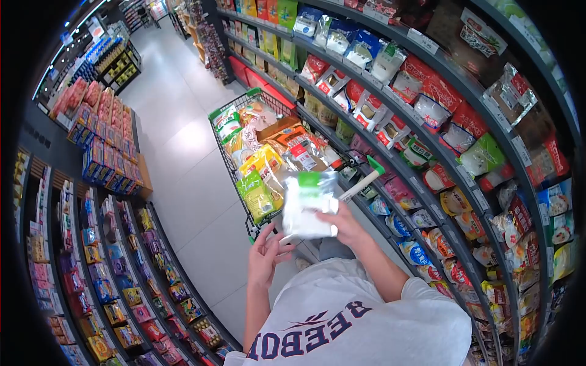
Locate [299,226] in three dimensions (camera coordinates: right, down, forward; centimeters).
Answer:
(0.1, 8.5, 44.4)

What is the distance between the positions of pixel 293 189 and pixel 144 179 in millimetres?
1999

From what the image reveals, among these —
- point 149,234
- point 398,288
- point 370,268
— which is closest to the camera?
point 398,288

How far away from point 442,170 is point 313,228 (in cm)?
70.4

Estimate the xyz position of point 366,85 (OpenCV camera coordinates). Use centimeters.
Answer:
(28.0, -44.6, 66.7)

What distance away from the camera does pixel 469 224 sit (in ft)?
2.183

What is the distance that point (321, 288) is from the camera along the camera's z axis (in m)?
0.421

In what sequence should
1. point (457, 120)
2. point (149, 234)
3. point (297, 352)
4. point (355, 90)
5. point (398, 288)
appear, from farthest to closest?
point (149, 234), point (355, 90), point (457, 120), point (398, 288), point (297, 352)

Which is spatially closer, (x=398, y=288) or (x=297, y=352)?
(x=297, y=352)

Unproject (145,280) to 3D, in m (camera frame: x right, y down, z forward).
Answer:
(-1.141, 0.662, 0.919)

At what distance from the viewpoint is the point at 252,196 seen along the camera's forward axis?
2.340 ft

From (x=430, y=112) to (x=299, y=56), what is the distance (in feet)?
2.927

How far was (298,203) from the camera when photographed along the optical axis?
45.5cm

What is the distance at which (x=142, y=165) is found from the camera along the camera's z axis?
1.637 metres

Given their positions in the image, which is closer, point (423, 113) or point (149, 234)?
point (423, 113)

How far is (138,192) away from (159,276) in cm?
91.1

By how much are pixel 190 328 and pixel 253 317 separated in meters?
1.185

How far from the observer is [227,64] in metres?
1.703

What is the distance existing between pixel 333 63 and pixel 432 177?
0.725 metres

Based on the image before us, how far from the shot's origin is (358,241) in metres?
0.418

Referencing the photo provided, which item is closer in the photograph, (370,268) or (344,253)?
(370,268)

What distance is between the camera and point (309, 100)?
118.3 centimetres

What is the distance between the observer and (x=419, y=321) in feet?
0.540
